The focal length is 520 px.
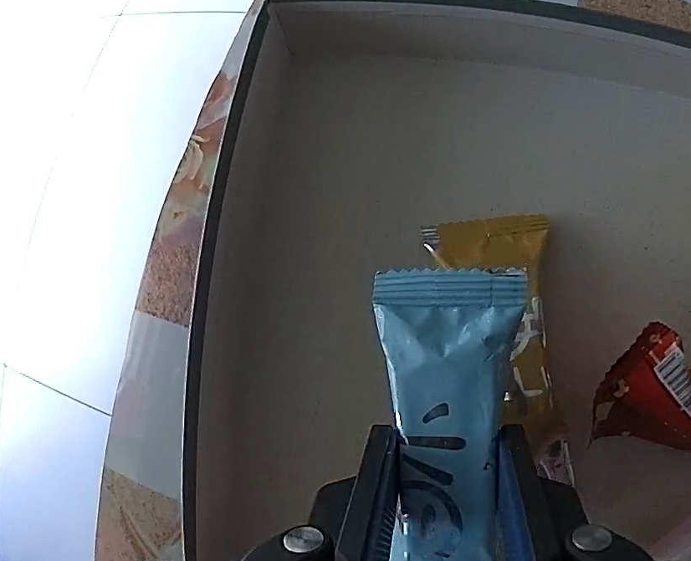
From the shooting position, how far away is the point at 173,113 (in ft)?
2.503

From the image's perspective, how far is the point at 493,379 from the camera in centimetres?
10.8

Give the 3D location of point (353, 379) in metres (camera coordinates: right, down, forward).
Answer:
(0.002, 0.032, 0.163)

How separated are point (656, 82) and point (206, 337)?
17.9 centimetres

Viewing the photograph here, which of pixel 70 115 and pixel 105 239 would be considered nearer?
pixel 105 239

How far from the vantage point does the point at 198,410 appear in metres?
0.140

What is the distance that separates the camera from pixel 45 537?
0.736 metres

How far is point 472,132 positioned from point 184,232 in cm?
10.9

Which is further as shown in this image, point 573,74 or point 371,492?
point 573,74

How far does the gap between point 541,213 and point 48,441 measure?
0.871 meters

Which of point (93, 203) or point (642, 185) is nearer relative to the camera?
point (642, 185)

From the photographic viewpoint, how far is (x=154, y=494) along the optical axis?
0.567 feet

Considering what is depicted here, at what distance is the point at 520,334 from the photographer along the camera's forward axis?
13.9cm

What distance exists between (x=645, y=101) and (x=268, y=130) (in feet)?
0.457

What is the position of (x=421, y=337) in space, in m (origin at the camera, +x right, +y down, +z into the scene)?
(0.017, 0.013, 0.114)

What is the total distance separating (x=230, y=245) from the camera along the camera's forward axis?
15.6 centimetres

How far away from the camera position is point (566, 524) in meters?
0.076

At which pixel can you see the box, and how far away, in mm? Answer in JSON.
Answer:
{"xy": [540, 26], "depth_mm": 148}
